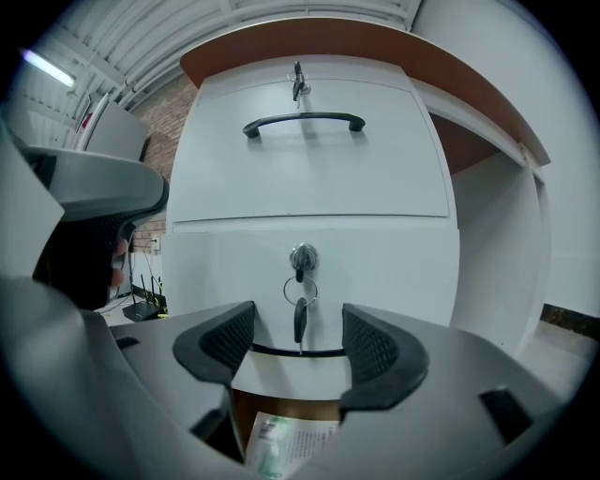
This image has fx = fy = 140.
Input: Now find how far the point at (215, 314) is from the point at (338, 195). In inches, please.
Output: ~4.9 inches.
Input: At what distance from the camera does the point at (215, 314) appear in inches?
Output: ~2.7 inches.
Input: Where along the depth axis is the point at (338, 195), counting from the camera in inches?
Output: ~4.5 inches.
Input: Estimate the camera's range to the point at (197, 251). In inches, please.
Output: ~5.1 inches.
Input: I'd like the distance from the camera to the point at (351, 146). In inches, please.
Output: ~4.5 inches.
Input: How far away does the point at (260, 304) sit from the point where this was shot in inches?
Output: ~4.8 inches.
